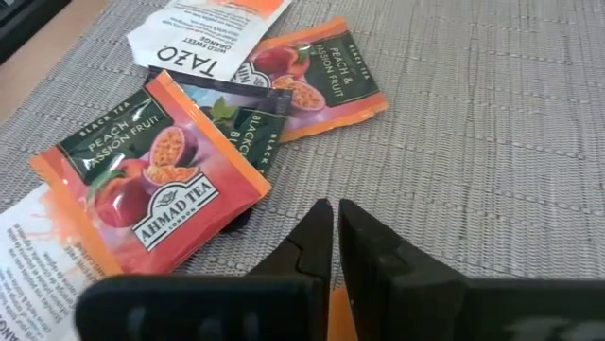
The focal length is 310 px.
Q1. What's the range from the camera to the point at (x=406, y=150)? Use cm. No need to be exact.
A1. 13 centimeters

Q2. Does the point at (x=470, y=36) fall at a range of less than 10 centimeters from the camera? Return a boolean.
A2. false

Q3. So how far away from us is the point at (x=550, y=110) in this picture? Use cm. No need to be exact.
A3. 14 centimeters

